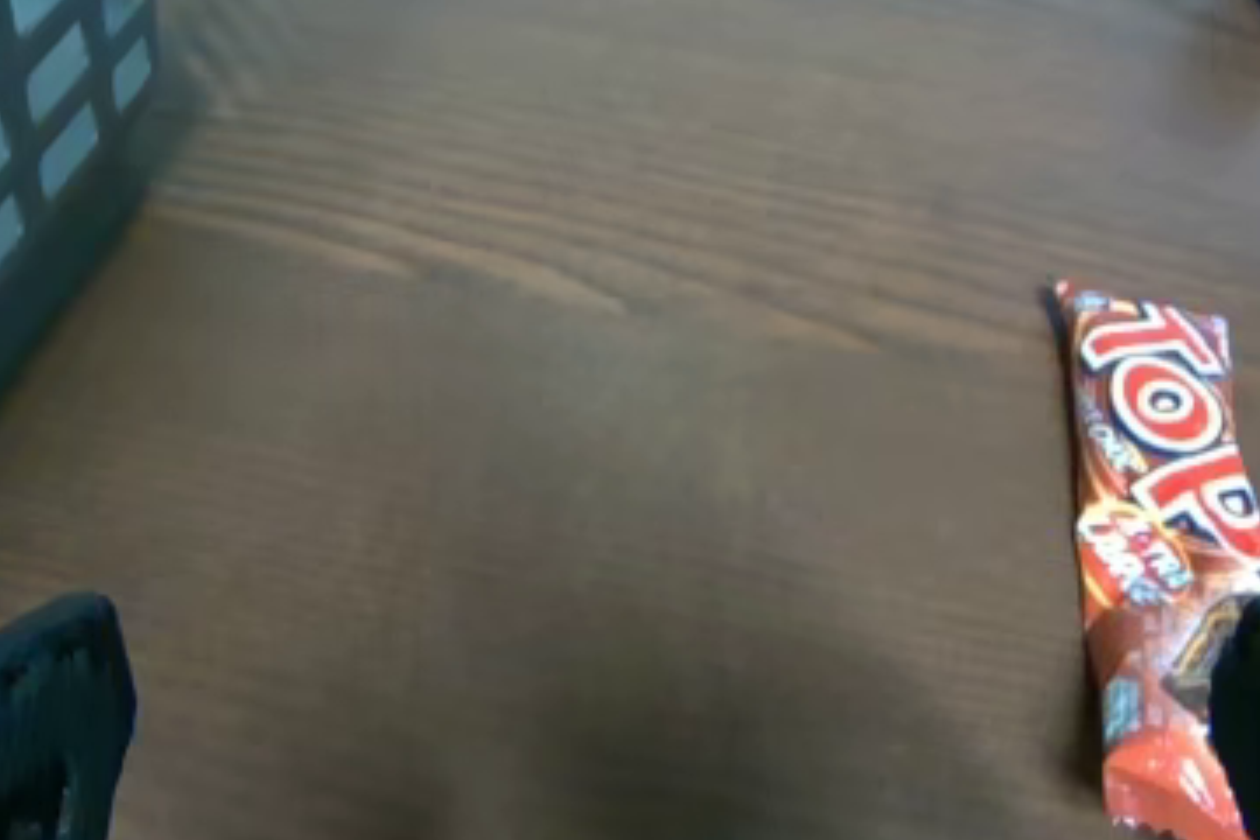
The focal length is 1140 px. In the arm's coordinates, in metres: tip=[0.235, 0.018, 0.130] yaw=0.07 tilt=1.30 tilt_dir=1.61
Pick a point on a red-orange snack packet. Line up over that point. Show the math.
Red-orange snack packet: at (1170, 537)
Going straight down, the gripper lands: below the picture
Offset right in the picture ≈ 0.137 m
Offset up in the picture ≈ 0.108 m
Picture right, in the arm's axes = (cos(yaw), sin(yaw)) = (cos(0.07), sin(0.07)) = (0.998, 0.070)
Picture up, in the arm's axes = (-sin(yaw), cos(yaw)) = (-0.070, 0.998)
Move = offset right × picture right + offset up × picture up = 0.137 × (0.998, 0.070) + 0.108 × (-0.070, 0.998) = (0.129, 0.117) m
Target = tip + move = (0.235, 0.018) + (0.129, 0.117) = (0.364, 0.135) m
Distance to move = √(0.129² + 0.117²) = 0.174 m
Lined up already (within 0.02 m)? 0.174 ≥ 0.02, so no
